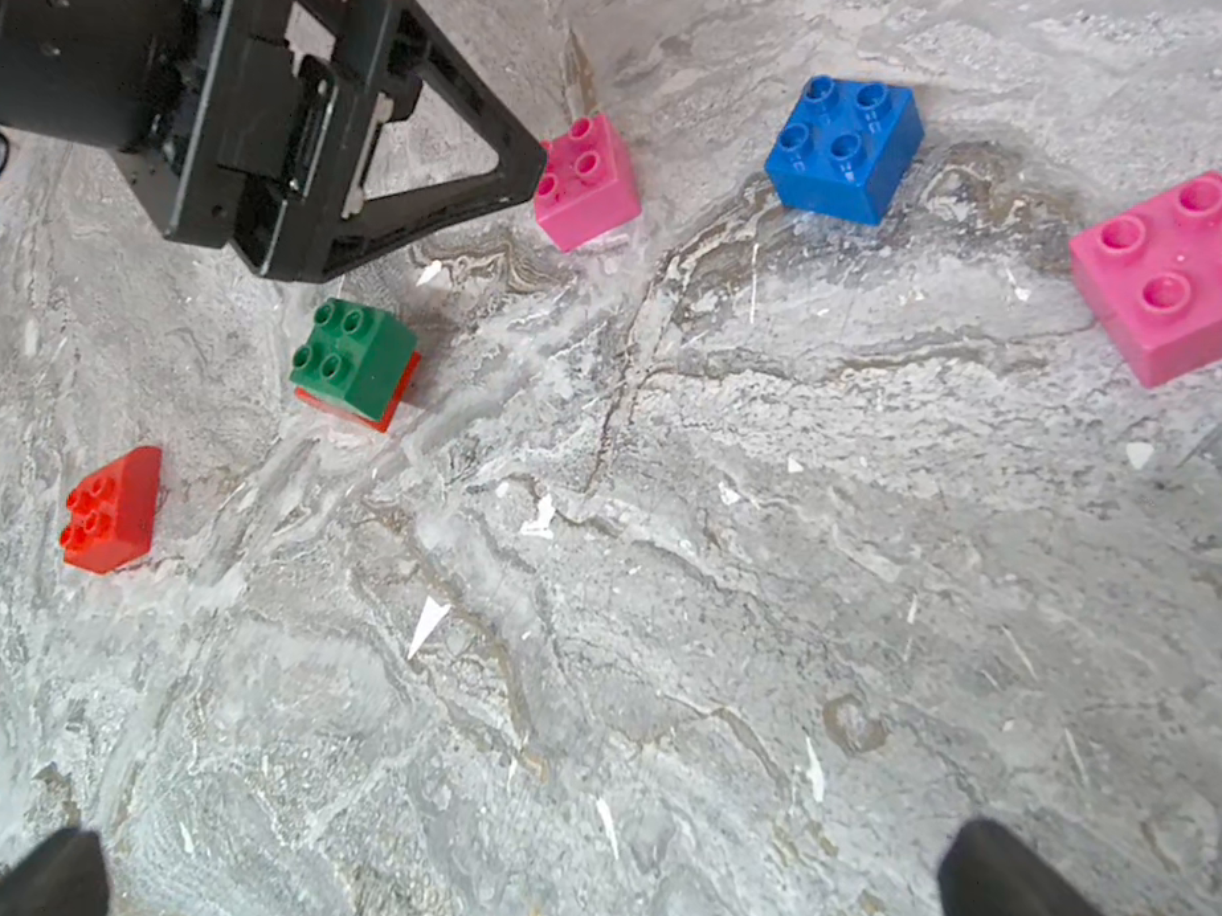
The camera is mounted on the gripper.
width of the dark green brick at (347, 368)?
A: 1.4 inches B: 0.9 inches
A
